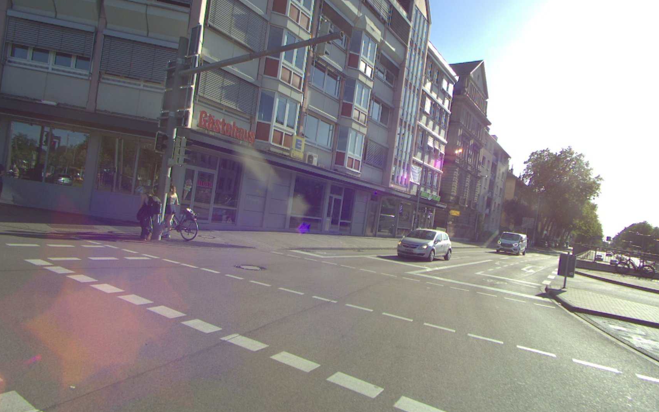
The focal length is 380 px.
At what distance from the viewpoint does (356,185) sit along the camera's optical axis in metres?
24.5

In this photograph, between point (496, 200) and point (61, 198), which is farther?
point (496, 200)

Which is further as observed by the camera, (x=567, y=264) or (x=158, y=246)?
(x=567, y=264)

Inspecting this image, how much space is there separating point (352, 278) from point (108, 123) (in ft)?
35.2

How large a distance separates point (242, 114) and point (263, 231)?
5.55 m

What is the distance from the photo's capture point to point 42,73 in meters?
14.1

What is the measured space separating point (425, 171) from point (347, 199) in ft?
35.9

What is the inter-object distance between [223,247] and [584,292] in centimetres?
1206

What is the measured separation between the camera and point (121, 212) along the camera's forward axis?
15.4 metres

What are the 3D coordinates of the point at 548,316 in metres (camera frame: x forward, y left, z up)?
(8.01, -4.68, -2.29)

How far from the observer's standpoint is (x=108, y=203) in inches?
602

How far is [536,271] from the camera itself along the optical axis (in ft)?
63.7

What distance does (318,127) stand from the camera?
22.4m

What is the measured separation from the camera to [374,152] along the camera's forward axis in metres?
27.7

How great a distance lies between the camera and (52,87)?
571 inches

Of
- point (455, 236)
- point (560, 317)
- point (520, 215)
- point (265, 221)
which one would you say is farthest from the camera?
point (520, 215)

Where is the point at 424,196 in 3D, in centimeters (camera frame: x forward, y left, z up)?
(3298, -828, 79)

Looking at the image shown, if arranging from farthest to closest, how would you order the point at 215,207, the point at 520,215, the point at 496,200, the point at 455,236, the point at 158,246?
the point at 520,215
the point at 496,200
the point at 455,236
the point at 215,207
the point at 158,246

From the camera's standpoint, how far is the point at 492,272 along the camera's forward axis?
16.4 metres

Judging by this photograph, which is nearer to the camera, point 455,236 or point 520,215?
point 455,236

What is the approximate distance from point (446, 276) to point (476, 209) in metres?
48.7

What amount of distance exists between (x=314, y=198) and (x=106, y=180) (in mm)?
14365

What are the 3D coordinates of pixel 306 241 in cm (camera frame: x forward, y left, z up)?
(1835, 111, -164)
